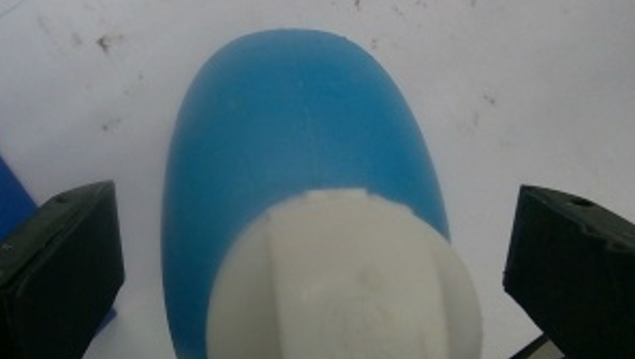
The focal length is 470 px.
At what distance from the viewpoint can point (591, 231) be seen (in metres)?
0.079

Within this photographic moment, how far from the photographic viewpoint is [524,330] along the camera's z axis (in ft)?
0.876

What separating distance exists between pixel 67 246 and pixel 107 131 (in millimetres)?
172

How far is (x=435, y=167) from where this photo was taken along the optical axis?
256 mm

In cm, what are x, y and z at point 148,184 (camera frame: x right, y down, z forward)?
(-8.7, 0.3, 23.0)

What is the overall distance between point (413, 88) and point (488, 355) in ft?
0.492

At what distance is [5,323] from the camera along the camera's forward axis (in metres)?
0.056

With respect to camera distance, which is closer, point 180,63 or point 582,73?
point 180,63

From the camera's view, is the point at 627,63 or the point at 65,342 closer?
the point at 65,342

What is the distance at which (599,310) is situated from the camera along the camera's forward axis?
0.078 meters

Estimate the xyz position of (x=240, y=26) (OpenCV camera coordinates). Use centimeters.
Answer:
(-4.0, -7.9, 23.6)

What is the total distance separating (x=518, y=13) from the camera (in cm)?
26.1

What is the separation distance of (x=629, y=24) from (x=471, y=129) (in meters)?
0.105

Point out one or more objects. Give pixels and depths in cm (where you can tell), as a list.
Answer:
- white cap (345,308): 4.8 cm
- blue bottle (293,118)

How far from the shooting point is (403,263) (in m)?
0.052

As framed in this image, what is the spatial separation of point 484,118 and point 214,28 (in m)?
0.151

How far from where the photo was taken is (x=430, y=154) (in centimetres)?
25.5

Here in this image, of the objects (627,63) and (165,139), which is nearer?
(165,139)
